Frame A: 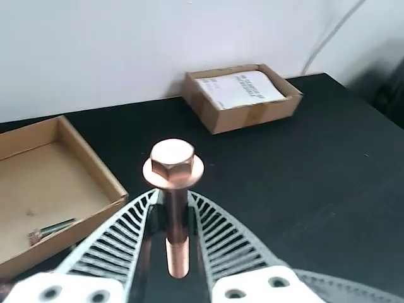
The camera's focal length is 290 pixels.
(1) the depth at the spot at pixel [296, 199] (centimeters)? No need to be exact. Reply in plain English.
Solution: Around 42 cm.
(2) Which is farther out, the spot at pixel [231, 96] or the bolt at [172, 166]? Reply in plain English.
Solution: The spot at pixel [231, 96] is the more distant one.
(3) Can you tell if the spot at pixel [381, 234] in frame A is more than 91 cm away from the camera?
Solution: no
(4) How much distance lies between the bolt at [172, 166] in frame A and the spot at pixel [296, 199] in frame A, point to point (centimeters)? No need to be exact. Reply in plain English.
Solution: Best guess: 36 cm.
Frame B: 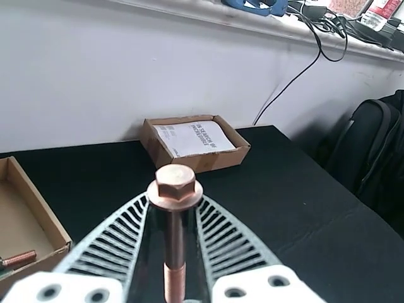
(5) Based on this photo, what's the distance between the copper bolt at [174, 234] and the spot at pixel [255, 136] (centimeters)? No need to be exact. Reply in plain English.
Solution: That's roughly 65 cm.
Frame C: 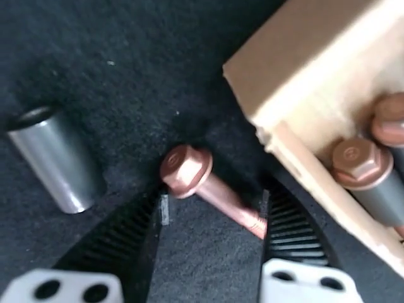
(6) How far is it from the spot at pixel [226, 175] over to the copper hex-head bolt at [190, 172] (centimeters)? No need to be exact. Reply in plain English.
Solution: Roughly 2 cm in a straight line.
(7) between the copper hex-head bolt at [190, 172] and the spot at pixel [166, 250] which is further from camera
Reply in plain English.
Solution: Farther: the spot at pixel [166, 250]
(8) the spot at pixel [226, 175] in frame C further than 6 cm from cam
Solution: yes
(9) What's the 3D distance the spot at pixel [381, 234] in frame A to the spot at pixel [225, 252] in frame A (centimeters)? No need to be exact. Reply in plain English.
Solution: I get 42 cm.
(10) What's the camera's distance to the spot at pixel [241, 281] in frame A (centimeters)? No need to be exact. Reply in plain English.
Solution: Roughly 7 cm from the viewpoint.
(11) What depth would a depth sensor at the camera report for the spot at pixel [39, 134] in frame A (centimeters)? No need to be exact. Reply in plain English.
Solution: I'd say 36 cm.
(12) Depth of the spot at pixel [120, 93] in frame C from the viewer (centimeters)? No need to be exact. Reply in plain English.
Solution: About 11 cm from the camera.
